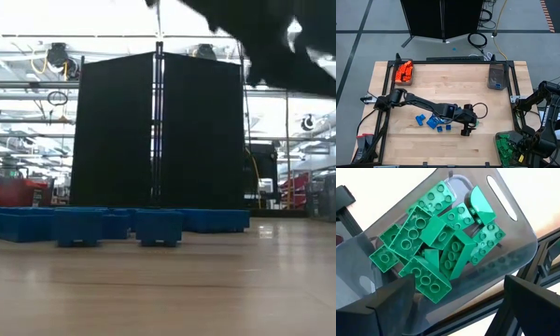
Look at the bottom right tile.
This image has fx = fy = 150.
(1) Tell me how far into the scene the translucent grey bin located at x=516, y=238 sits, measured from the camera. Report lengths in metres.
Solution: That's 0.23 m.
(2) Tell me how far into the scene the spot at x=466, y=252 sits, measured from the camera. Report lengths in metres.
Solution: That's 0.19 m.
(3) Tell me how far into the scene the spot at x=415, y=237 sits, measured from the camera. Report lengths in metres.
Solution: That's 0.19 m.
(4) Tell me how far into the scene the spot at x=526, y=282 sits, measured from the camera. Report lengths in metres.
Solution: That's 0.09 m.
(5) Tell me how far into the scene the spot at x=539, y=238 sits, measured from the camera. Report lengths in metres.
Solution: That's 0.23 m.
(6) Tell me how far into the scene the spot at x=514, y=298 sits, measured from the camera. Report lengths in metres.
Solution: That's 0.09 m.
